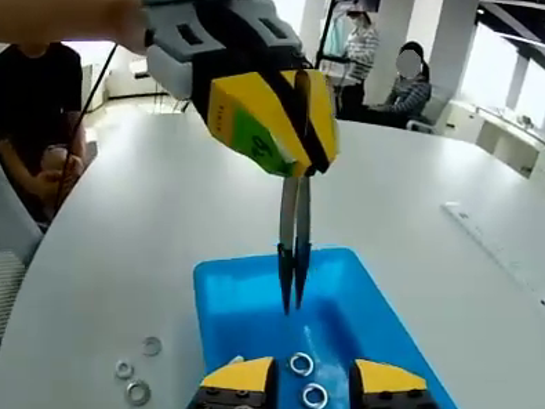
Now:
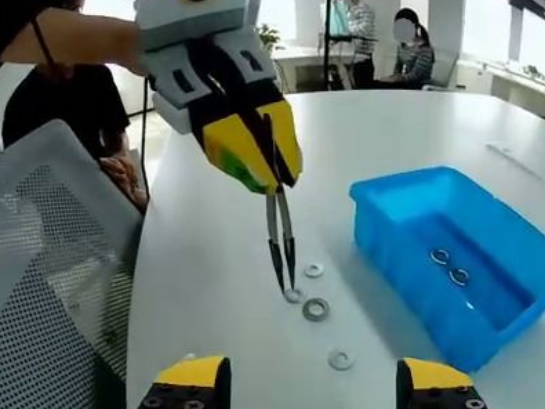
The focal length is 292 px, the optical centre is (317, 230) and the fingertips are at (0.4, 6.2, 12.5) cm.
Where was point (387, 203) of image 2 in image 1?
[240, 291]
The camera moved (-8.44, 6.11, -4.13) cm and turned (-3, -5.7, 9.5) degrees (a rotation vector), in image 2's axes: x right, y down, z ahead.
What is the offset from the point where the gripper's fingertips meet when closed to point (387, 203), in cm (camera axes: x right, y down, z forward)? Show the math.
In image 1: (240, 291)
Lens distortion: small
Without the rotation = (240, 291) rotated by (3, 5.7, -9.5) degrees = (280, 283)
Shift in x = 280 − 387 = -107 px
Pixels from centre = 280 − 317 = -37 px
Depth = (focal length × move right − pixels from centre × move ahead) / shift = (292 × (-8.44) − (-37) × (-4.13)) / (-107) = (-2464.48 − 152.81) / (-107) = -2617.29 / (-107) = 24.5 cm
Right of the camera ≈ 6.0 cm
Down from the camera ≈ -2.3 cm
From the fingertips = (right, down, depth) − fingertips = (6.0, -2.3, 24.5) − (0.4, 6.2, 12.5) = (5.6, -8.5, 12.0) cm
Between the fingers? no
